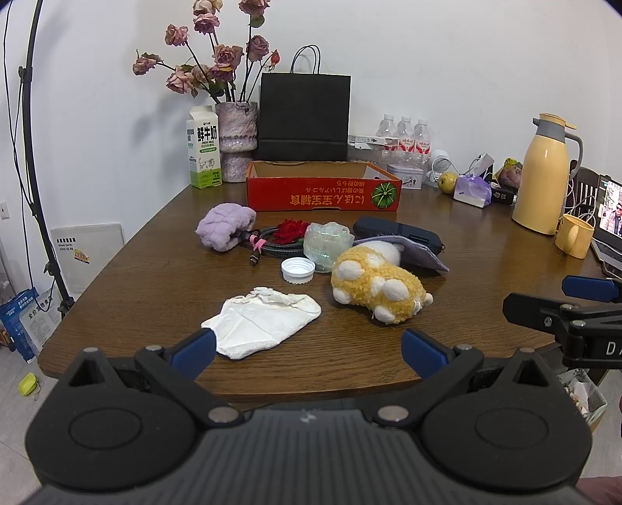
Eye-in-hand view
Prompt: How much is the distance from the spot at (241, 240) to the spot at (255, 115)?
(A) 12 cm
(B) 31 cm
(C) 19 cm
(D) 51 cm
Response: D

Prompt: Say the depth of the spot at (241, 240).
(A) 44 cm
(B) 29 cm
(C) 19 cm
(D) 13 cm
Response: A

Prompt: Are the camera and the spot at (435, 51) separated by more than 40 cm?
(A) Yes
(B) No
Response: A

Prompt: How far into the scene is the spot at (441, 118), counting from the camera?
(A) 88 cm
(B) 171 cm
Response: A

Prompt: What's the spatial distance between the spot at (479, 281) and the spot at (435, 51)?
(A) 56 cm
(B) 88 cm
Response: B

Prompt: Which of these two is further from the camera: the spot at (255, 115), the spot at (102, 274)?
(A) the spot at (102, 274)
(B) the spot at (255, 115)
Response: B

